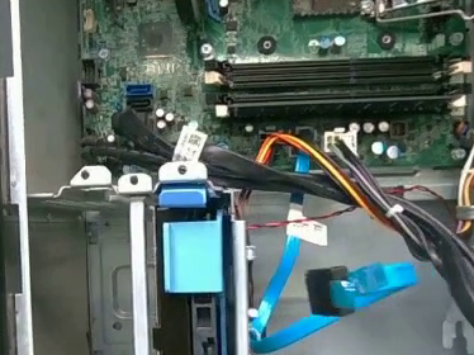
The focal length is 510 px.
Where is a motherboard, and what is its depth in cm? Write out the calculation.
Pixel: (242, 33)
Edge pixels: (83, 50), (468, 50)
Apparent span = 468 - 83 = 385 px
Physical span ~ 24.4 cm
Distance = focal length * physical span / apparent span = 510 * 24.4 / 385 = 32.3 cm
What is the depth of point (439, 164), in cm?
31.7
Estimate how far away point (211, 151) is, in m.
0.26
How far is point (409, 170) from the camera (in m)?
0.32
